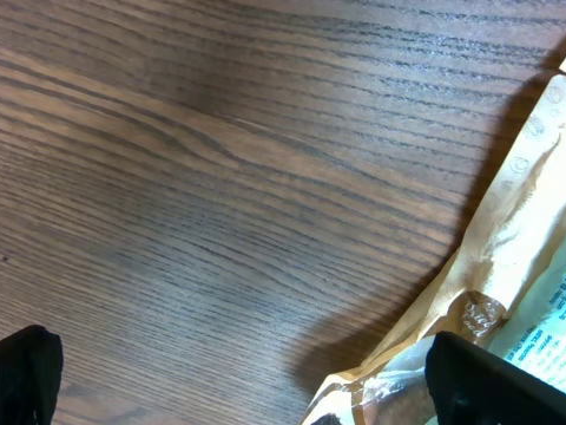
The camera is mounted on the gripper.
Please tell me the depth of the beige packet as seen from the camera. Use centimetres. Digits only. 12.7
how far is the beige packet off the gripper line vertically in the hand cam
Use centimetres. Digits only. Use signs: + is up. +2.9
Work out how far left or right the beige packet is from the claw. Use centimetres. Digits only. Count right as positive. +10.7
